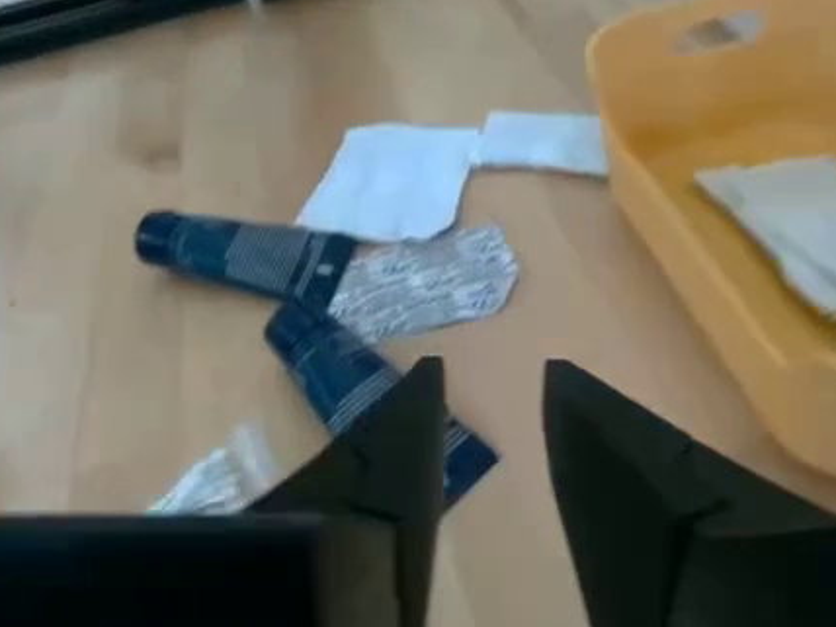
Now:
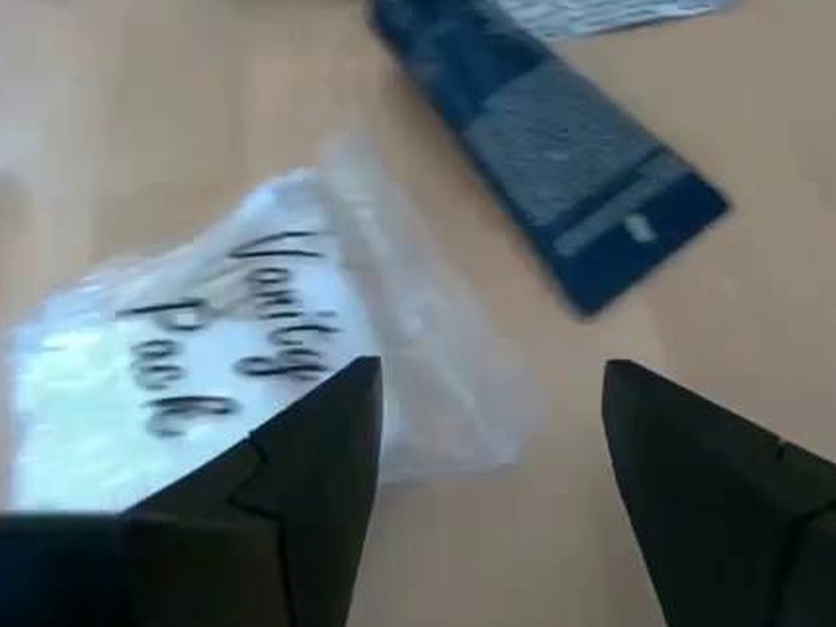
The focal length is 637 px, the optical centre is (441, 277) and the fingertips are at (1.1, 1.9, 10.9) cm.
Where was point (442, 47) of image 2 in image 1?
[313, 364]
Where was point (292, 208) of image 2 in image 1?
[214, 480]
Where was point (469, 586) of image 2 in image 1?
out of view
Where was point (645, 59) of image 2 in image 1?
[450, 351]
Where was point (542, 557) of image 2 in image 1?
out of view
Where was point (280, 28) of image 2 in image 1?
[204, 327]
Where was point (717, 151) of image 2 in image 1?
[492, 417]
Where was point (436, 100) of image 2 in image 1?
[311, 399]
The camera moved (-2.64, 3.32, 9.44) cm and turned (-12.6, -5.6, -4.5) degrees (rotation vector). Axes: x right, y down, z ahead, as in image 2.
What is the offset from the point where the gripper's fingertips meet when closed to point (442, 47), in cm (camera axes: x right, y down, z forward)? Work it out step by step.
Same point in image 1: (313, 364)
Lens distortion: small
Without the rotation = (313, 364) rotated by (12.6, 5.6, 4.5) degrees = (376, 215)
Shift in y = 215 - 47 = 168 px
Pixels from centre = 215 - 277 = -62 px
Depth = (focal length * move down - pixels from centre * move ahead) / shift = (637 * 3.32 - (-62) * 9.44) / 168 = (2114.84 - (-585.28)) / 168 = 2700.12 / 168 = 16.1 cm
Right of the camera = (x - centre x) * depth / focal length = (442 - 441) * 16.1 / 637 = 0.0 cm
Down from the camera = (y - centre y) * depth / focal length = (47 - 277) * 16.1 / 637 = -5.8 cm
Offset = (right, down, depth) - fingertips = (0.0, -5.8, 16.1) - (1.1, 1.9, 10.9) = (-1.1, -7.7, 5.2) cm
Between the fingers? no
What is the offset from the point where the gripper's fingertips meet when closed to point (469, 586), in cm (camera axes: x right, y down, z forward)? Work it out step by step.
Same point in image 1: out of view, so can't triangulate
Depth ~ 11.9 cm
Right of the camera = (x - centre x) * depth / focal length = (469 - 441) * 11.9 / 637 = 0.5 cm
Down from the camera = (y - centre y) * depth / focal length = (586 - 277) * 11.9 / 637 = 5.8 cm
Offset = (right, down, depth) - fingertips = (0.5, 5.8, 11.9) - (1.1, 1.9, 10.9) = (-0.6, 3.9, 1.0) cm
Between the fingers? no
